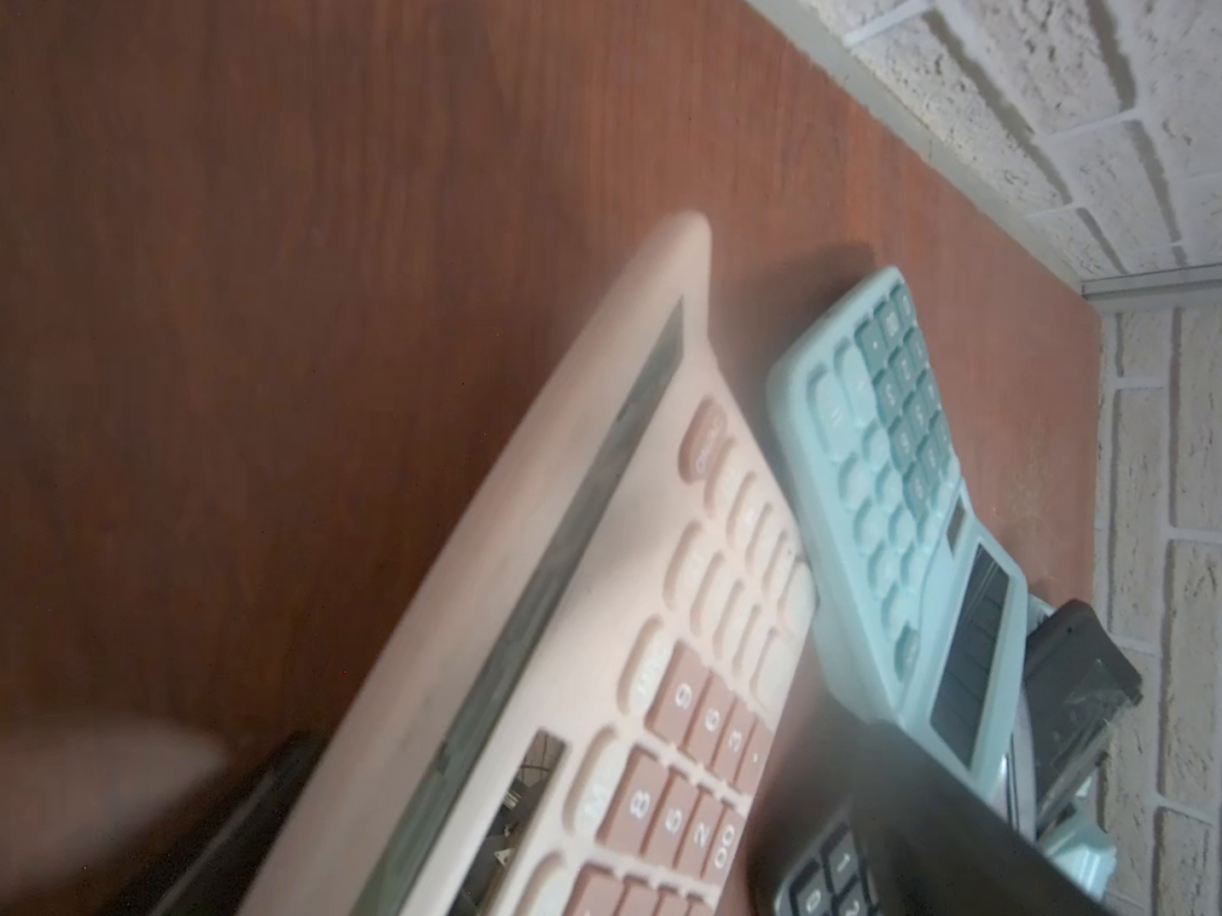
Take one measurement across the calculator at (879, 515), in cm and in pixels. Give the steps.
True span ~ 14.9 cm
Edge pixels: (806, 332), (990, 794)
Span in pixels = sqrt((990 - 806)**2 + (794 - 332)**2) = 497 px
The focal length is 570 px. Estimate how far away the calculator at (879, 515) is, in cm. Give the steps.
Depth = focal length * true span / span in pixels = 570 * 14.9 / 497 = 17.1 cm
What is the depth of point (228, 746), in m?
0.096
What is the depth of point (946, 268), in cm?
31.2
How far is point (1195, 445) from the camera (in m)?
0.584
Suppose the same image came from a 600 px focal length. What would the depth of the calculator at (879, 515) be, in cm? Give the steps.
Depth = focal length * true span / span in pixels = 600 * 14.9 / 497 = 18.0 cm
